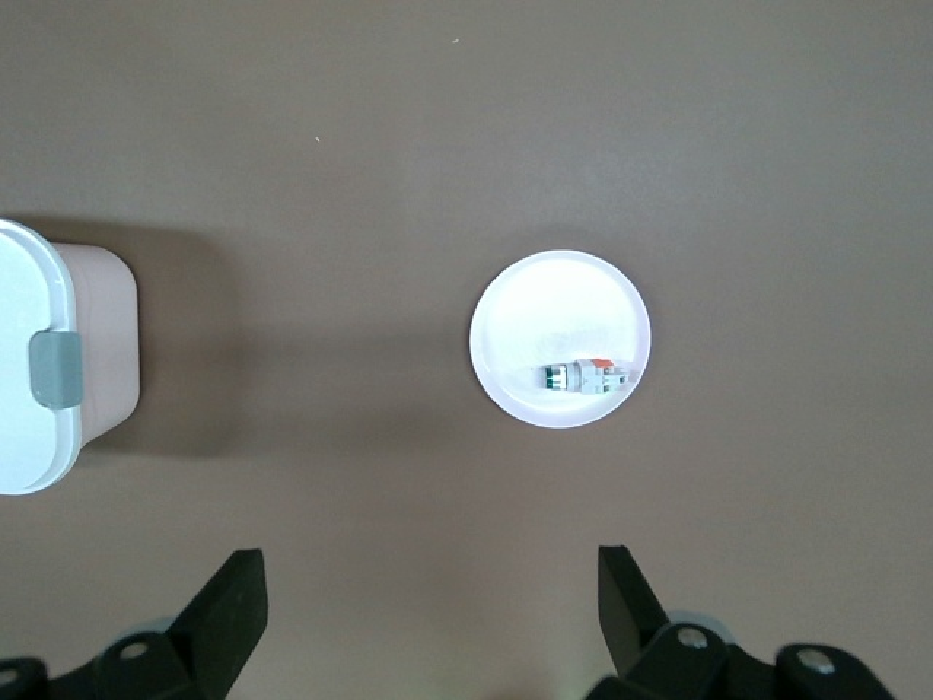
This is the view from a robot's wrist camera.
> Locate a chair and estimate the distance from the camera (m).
I can't find the chair in this picture.
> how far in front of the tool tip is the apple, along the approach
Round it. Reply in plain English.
I don't see any apple in this image.
